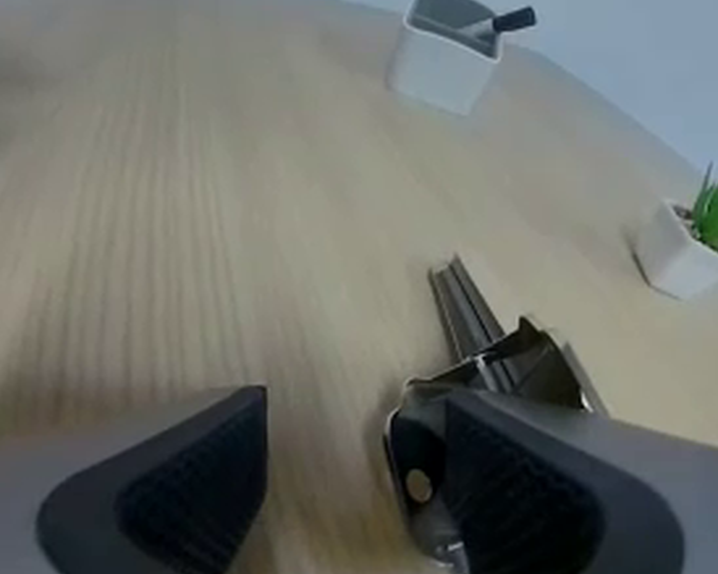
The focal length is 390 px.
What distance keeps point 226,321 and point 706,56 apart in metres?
1.501

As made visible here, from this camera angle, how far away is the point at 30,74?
7.63 inches

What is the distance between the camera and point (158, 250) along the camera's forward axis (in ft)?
0.503

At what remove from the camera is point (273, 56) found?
308 mm

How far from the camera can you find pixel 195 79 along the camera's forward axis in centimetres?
24.4

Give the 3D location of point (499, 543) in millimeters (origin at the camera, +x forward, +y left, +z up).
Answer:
(92, -34, -65)

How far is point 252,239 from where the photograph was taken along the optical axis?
6.80 inches

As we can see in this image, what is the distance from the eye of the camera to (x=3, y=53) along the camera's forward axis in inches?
7.81

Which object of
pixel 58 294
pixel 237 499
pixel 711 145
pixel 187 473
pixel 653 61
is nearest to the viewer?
pixel 187 473

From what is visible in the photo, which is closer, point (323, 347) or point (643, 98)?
point (323, 347)

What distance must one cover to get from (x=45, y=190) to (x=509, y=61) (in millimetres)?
688

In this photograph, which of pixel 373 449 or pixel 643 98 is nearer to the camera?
pixel 373 449

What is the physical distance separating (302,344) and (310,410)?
2.5cm

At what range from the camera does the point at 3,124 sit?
16.2 centimetres

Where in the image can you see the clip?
[493,347]

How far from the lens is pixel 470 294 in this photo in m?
0.172

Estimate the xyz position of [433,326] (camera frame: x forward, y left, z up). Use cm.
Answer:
(17.3, -3.2, -1.8)

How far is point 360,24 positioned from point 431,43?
23.2cm
